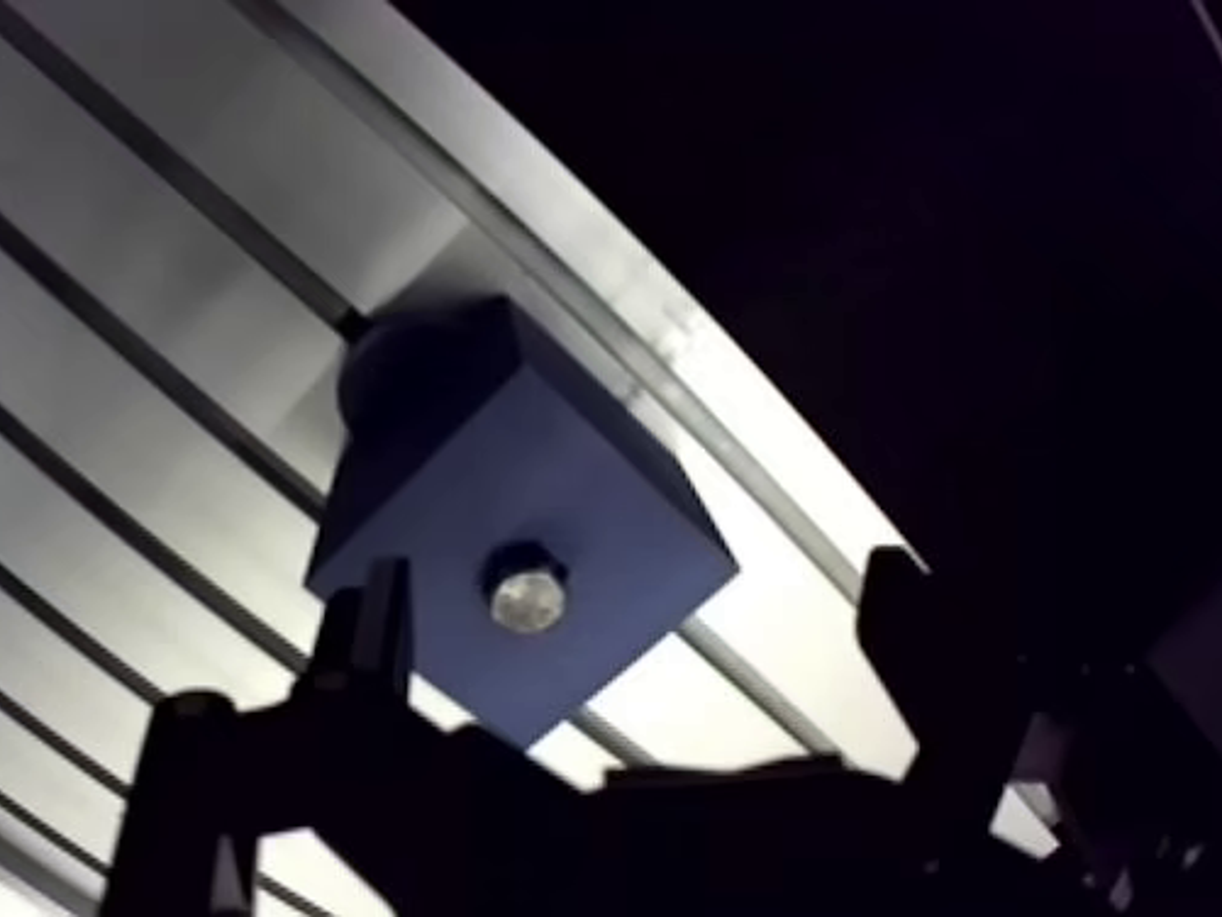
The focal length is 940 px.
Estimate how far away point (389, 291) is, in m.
0.261
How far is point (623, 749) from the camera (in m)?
0.332
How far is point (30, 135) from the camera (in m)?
0.240
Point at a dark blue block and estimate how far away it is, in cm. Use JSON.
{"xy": [501, 457], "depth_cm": 20.5}
